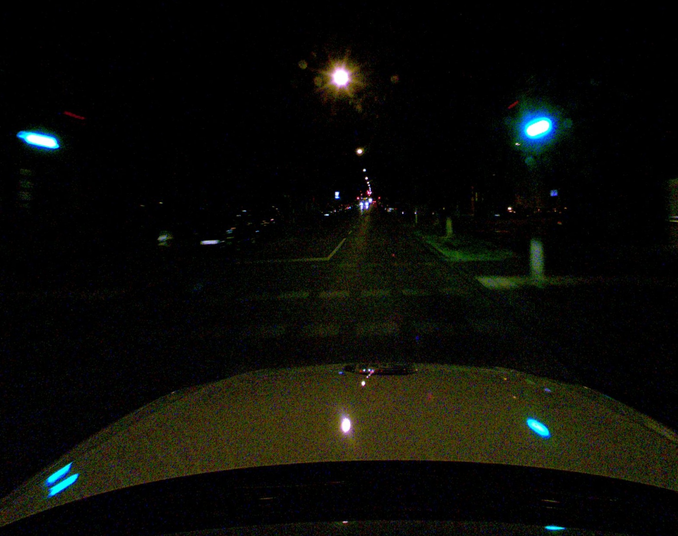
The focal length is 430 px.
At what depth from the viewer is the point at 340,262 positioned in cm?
1151

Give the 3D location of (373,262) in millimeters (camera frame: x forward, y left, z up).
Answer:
(11308, -903, 149)

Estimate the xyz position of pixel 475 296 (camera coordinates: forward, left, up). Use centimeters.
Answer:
(684, -219, -46)

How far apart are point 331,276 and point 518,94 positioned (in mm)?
5149

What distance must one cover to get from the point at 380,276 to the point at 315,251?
18.7 ft

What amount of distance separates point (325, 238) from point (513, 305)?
14.4 metres

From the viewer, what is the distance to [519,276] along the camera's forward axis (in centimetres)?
820

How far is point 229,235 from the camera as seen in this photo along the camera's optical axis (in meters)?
14.8

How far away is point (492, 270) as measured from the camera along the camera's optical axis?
9.01 m

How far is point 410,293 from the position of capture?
23.4 feet

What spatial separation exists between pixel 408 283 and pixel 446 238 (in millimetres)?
8713

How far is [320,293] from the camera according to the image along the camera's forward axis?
7.56m

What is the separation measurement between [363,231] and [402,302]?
18283mm

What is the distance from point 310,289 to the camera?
788cm

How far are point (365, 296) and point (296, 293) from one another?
1.22 metres

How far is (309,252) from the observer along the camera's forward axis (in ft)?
46.3

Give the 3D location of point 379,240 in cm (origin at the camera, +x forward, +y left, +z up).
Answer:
(1845, -175, 118)

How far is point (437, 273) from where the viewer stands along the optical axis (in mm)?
9134
